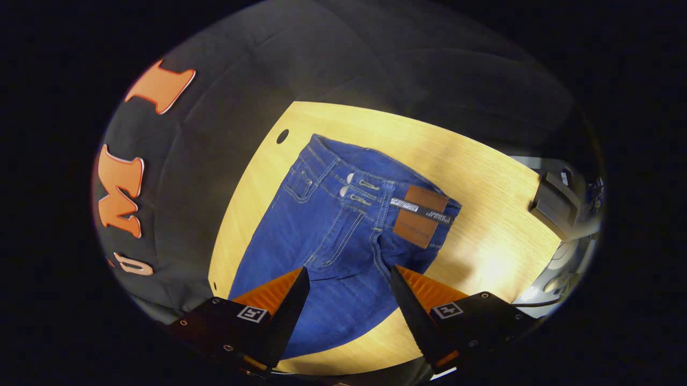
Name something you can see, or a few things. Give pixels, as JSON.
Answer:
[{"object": "dark box", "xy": [553, 206]}]

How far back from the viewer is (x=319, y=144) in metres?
0.301

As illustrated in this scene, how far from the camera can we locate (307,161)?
30.6 centimetres

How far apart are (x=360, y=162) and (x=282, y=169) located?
0.214m

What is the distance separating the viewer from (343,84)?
0.493m

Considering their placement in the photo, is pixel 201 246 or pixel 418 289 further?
pixel 201 246

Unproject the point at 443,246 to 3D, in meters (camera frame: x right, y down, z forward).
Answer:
(0.110, 0.063, 0.162)

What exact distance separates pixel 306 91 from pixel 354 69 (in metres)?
0.190

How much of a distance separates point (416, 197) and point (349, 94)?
22.50 inches

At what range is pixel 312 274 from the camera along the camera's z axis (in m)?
0.221

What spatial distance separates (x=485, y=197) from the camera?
14.8 centimetres

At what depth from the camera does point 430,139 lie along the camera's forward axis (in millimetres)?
205

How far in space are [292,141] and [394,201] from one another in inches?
12.86

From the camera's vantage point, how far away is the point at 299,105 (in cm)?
45.6

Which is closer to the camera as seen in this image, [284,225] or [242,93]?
[284,225]

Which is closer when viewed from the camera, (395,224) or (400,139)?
(395,224)

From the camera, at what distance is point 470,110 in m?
0.441

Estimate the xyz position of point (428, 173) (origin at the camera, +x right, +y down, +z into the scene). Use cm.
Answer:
(10.4, -3.4, 19.6)
